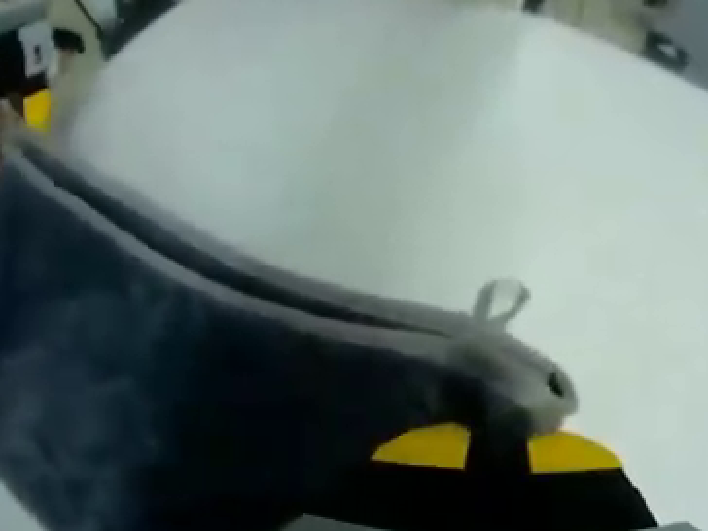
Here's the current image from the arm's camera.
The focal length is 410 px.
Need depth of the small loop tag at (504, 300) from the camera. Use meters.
0.215 meters

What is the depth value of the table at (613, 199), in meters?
0.254 meters

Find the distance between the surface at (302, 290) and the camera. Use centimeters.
21.5 centimeters

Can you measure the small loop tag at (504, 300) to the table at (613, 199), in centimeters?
13.1 centimeters

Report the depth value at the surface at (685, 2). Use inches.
55.1 inches

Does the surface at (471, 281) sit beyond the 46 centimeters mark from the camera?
no

